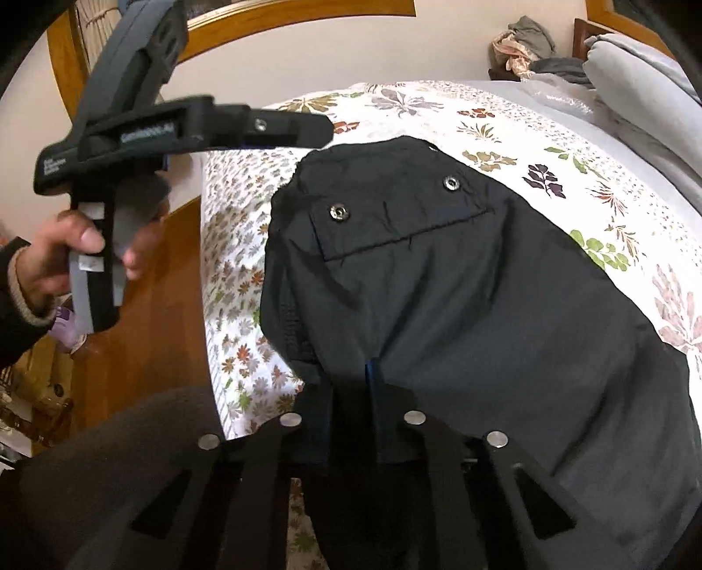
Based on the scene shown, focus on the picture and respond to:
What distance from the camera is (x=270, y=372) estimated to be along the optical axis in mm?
162

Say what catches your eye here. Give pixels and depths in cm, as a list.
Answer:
- pants [439,285]: 13.8 cm

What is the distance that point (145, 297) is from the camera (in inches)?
42.83

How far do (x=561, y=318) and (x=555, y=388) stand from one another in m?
0.045

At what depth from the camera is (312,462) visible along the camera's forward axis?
2.46 inches

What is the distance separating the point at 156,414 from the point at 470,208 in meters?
0.275

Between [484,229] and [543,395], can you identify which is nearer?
[543,395]

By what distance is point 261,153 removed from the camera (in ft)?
1.121

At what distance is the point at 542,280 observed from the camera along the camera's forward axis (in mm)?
141

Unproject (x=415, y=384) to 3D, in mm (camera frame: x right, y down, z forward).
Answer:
(30, 41, 123)

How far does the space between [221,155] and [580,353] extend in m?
0.545

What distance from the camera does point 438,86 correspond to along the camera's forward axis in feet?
1.868

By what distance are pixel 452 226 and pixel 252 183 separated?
0.804 feet

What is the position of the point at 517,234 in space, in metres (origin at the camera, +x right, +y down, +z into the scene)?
(0.113, -0.045, 0.155)

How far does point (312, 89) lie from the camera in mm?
999

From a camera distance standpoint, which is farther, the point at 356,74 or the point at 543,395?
the point at 356,74

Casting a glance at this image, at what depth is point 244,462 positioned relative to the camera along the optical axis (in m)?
0.057

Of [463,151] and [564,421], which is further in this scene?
[463,151]
